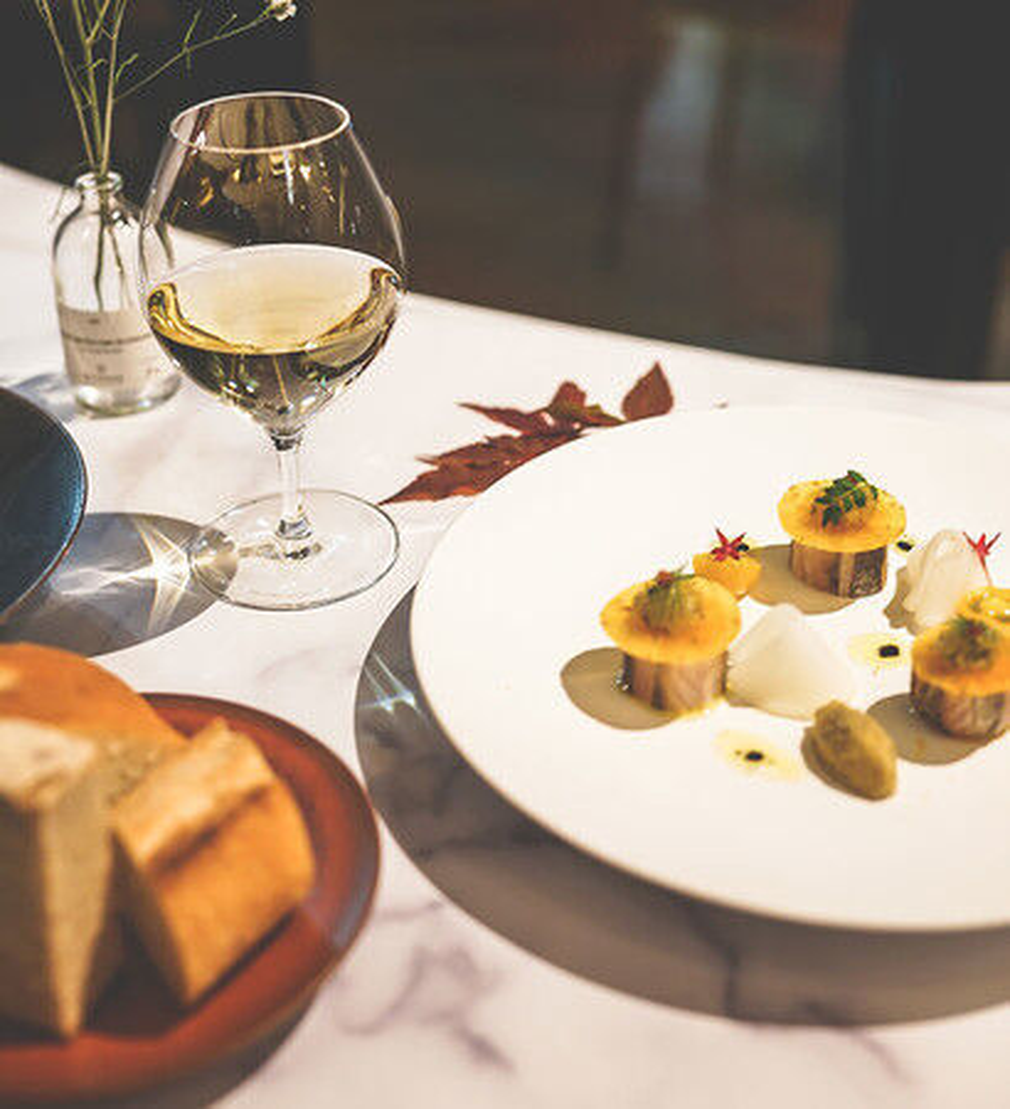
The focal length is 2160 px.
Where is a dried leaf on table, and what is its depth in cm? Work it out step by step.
Pixel: (528, 437)
Endpoints: (385, 501), (666, 380)
Size in pixels = sqrt((666 - 385)**2 + (501 - 380)**2) = 306 px
Physical size ~ 12.1 cm
Depth = focal length * physical size / size in pixels = 2160 * 12.1 / 306 = 85.4 cm
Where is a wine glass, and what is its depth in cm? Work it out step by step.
Pixel: (274, 321)
Endpoints: (254, 94), (299, 607)
Size in pixels = sqrt((299 - 254)**2 + (607 - 94)**2) = 515 px
Physical size ~ 17.7 cm
Depth = focal length * physical size / size in pixels = 2160 * 17.7 / 515 = 74.2 cm
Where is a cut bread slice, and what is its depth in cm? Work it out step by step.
Pixel: (210, 858)
Endpoints: (188, 1001), (227, 728)
Size in pixels = sqrt((227 - 188)**2 + (1001 - 728)**2) = 276 px
Physical size ~ 7.2 cm
Depth = focal length * physical size / size in pixels = 2160 * 7.2 / 276 = 56.3 cm
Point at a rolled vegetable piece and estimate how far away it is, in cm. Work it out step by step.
Pixel: (673, 639)
Endpoints: (666, 572), (683, 713)
Size in pixels = sqrt((683 - 666)**2 + (713 - 572)**2) = 142 px
Physical size ~ 4.4 cm
Depth = focal length * physical size / size in pixels = 2160 * 4.4 / 142 = 66.9 cm
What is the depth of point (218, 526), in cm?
80.6
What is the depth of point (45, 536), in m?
0.709
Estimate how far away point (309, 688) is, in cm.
72.0
